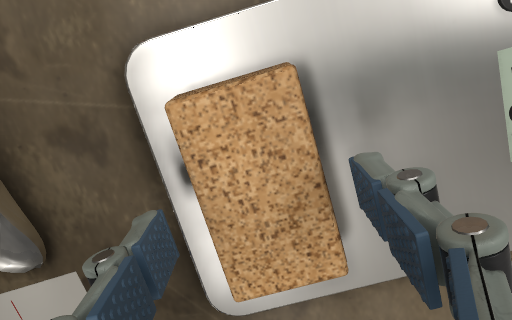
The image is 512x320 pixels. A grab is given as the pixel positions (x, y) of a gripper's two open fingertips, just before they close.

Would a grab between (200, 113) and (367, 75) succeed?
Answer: No

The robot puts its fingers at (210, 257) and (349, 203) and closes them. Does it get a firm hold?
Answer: Yes

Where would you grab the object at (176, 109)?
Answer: [[186, 200], [340, 158]]

